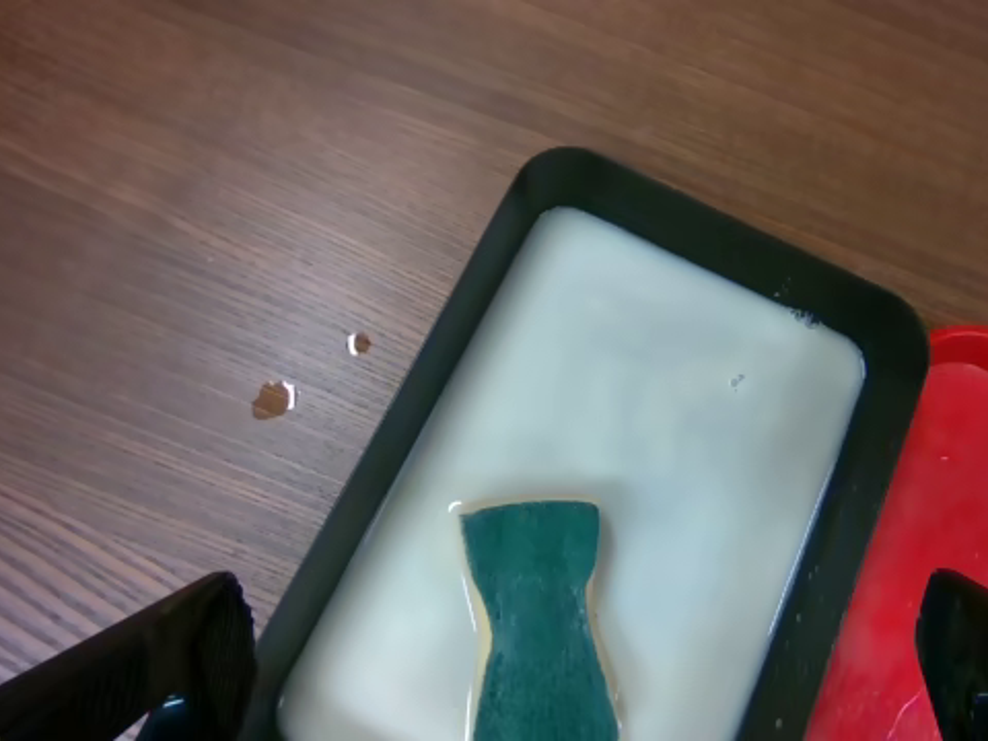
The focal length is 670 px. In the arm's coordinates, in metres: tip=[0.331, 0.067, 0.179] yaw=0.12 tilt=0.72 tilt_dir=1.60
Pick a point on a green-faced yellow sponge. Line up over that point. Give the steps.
Green-faced yellow sponge: at (532, 538)
Where the gripper would land: (547, 573)
Offset right in the picture: about -0.007 m
Offset up in the picture: about 0.013 m
Picture right, in the arm's axes = (cos(yaw), sin(yaw)) = (cos(0.12), sin(0.12)) = (0.993, 0.120)
Picture up, in the arm's axes = (-sin(yaw), cos(yaw)) = (-0.120, 0.993)
Move = offset right * picture right + offset up * picture up = -0.007 * (0.993, 0.120) + 0.013 * (-0.120, 0.993) = (-0.009, 0.012) m
Goal = tip + move = (0.331, 0.067) + (-0.009, 0.012) = (0.322, 0.079) m
Length of the move = sqrt((-0.009)^2 + 0.012^2) = 0.015 m
Lined up before the move (within 0.02 m)? 0.015 < 0.02, so yes
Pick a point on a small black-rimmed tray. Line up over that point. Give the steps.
Small black-rimmed tray: at (663, 373)
Where the gripper would land: (547, 573)
Offset right in the picture: about 0.051 m
Offset up in the picture: about 0.087 m
Picture right, in the arm's axes = (cos(yaw), sin(yaw)) = (cos(0.12), sin(0.12)) = (0.993, 0.120)
Picture up, in the arm's axes = (-sin(yaw), cos(yaw)) = (-0.120, 0.993)
Move = offset right * picture right + offset up * picture up = 0.051 * (0.993, 0.120) + 0.087 * (-0.120, 0.993) = (0.040, 0.093) m
Goal = tip + move = (0.331, 0.067) + (0.040, 0.093) = (0.371, 0.160) m
Length of the move = sqrt(0.040^2 + 0.093^2) = 0.101 m
Lined up before the move (within 0.02 m)? 0.101 >= 0.02, so no
